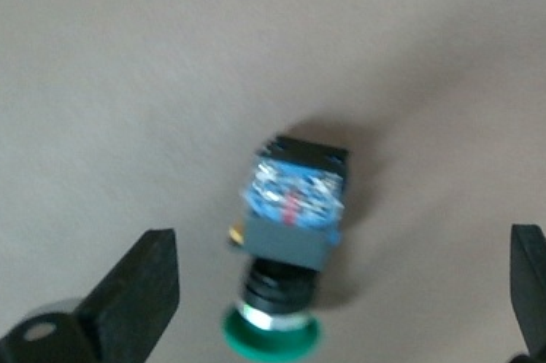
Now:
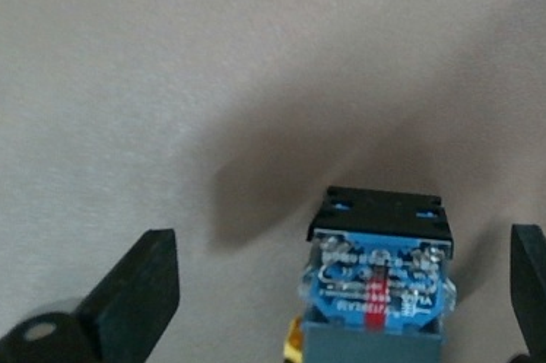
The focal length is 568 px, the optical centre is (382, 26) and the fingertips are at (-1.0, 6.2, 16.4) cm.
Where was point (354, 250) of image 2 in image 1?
[278, 173]
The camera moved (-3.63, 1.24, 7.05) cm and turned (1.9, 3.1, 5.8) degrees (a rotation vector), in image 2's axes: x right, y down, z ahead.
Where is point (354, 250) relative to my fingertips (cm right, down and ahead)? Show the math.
Same point in image 1: (278, 173)
Lens distortion: small
With the camera's turn undone = (278, 173) rotated by (-1.9, -3.1, -5.8) degrees = (262, 207)
Disparity in x = 262 − 354 = -92 px
Pixels from centre = 262 − 382 = -120 px
Depth = (focal length × move right − pixels from centre × move ahead) ÷ disparity = (568 × (-3.63) − (-120) × 7.05) ÷ (-92) = (-2061.84 − (-846)) ÷ (-92) = -1215.84 ÷ (-92) = 13.2 cm
Right of the camera = (x − centre x) × depth ÷ focal length = (354 − 382) × 13.2 ÷ 568 = -0.7 cm
Down from the camera = (y − centre y) × depth ÷ focal length = (250 − 26) × 13.2 ÷ 568 = 5.2 cm
Offset = (right, down, depth) − fingertips = (-0.7, 5.2, 13.2) − (-1.0, 6.2, 16.4) = (0.3, -1.0, -3.2) cm
Between the fingers? maybe
